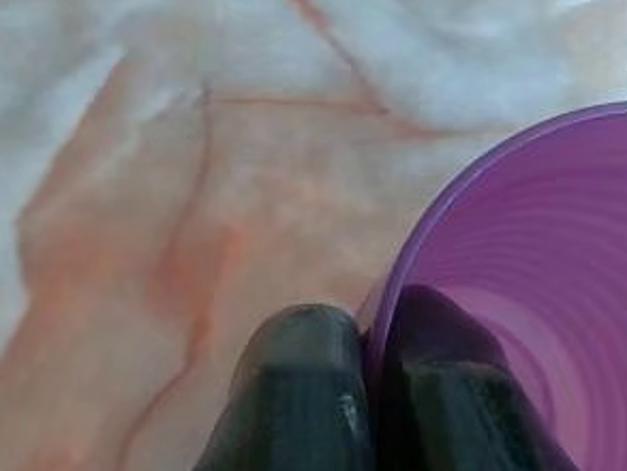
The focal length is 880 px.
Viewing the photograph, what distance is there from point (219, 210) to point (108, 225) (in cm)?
2.6

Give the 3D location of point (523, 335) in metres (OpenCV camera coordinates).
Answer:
(0.041, 0.020, 0.173)

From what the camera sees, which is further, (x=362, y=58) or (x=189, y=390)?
(x=362, y=58)

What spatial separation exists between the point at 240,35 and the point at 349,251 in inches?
2.65

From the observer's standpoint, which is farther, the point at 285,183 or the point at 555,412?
the point at 285,183

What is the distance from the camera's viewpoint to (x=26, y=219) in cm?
20.3

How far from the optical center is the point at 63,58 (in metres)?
0.224

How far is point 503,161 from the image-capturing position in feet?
0.341

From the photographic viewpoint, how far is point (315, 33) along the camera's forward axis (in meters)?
0.229

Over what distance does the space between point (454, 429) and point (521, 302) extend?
4.13 inches

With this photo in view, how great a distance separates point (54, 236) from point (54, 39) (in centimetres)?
5.7

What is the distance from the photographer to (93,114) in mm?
216

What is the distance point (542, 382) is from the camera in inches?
6.77

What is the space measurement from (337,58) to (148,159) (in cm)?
5.5

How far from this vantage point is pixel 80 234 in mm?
202

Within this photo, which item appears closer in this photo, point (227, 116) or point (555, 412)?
point (555, 412)

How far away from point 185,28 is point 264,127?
0.037 meters

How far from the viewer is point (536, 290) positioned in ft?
0.526

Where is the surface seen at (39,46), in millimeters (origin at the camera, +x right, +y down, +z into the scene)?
(-70, -48, 225)

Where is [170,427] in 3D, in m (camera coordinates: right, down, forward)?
(-0.030, 0.040, 0.182)

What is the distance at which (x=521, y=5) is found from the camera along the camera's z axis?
235 mm
